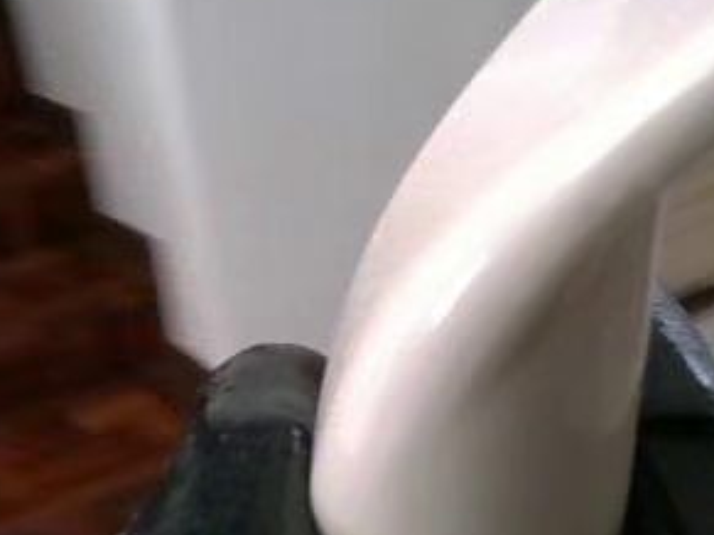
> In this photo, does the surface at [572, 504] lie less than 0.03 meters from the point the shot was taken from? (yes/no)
No.
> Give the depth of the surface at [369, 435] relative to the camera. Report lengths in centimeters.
5.9 centimeters.
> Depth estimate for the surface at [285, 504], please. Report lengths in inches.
2.5 inches.
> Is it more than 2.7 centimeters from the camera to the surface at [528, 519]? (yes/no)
Yes.
